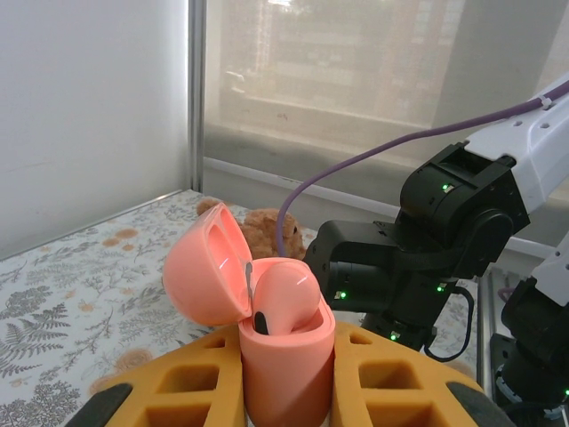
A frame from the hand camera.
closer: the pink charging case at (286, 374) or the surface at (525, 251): The pink charging case at (286, 374).
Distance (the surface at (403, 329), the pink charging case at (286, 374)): 10 inches.
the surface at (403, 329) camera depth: 12 inches.
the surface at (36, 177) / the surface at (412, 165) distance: 29 inches.
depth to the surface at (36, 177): 25 inches.
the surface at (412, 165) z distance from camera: 30 inches.
